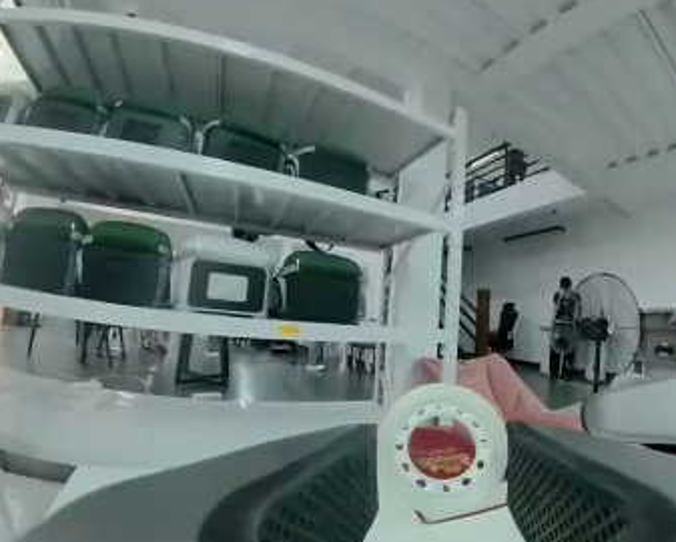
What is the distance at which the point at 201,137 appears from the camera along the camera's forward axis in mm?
1038

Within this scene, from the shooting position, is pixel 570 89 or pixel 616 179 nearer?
pixel 570 89

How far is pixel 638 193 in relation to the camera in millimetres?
2795

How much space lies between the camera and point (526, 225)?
15.367 feet

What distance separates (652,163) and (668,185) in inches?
35.22

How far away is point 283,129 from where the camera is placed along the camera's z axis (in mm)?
1459

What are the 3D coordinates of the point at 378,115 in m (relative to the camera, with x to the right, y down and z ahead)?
(0.140, -0.660, 1.225)

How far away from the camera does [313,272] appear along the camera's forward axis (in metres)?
1.111

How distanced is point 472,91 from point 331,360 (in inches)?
158.38

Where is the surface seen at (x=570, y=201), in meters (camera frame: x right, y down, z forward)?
(3.247, -1.060, 3.456)

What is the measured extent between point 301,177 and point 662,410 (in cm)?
115.8

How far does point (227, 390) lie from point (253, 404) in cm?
187.2

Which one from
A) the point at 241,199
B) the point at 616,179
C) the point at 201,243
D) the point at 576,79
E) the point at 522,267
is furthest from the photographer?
the point at 522,267

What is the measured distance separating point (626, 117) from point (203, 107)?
328.2cm

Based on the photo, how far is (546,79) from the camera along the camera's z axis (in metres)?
1.819

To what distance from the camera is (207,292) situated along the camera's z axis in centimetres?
100.8

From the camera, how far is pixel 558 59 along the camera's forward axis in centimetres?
159.8

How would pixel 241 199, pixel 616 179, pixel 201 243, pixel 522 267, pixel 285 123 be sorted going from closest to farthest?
1. pixel 201 243
2. pixel 241 199
3. pixel 285 123
4. pixel 616 179
5. pixel 522 267

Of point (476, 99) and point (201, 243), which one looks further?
point (476, 99)

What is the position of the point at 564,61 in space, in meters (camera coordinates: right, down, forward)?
(1.552, -1.637, 1.592)

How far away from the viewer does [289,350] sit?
5.865 m

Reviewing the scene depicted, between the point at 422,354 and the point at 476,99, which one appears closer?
the point at 422,354

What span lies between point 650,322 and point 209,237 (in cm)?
481.5
